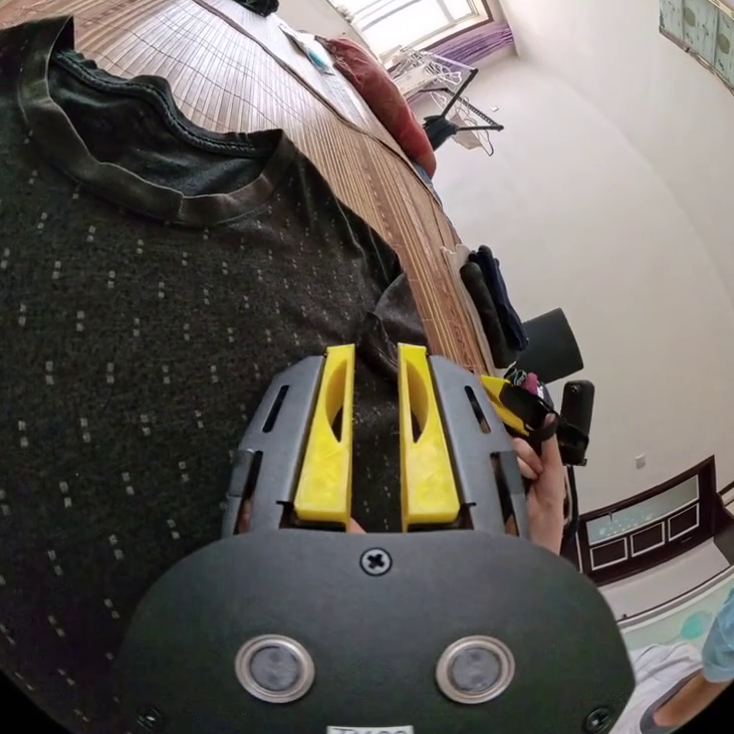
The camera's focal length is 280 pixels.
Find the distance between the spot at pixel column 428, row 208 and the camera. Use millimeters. It's about 615 mm away.
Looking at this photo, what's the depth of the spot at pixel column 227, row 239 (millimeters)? The depth is 135 mm.
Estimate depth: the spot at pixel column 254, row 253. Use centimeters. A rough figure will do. It's roughly 15 cm from the lens.
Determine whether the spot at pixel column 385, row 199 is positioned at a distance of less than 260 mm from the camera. no
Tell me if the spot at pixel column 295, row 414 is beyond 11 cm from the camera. no
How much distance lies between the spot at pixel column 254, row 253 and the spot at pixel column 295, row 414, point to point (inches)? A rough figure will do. My estimate is 4 in.
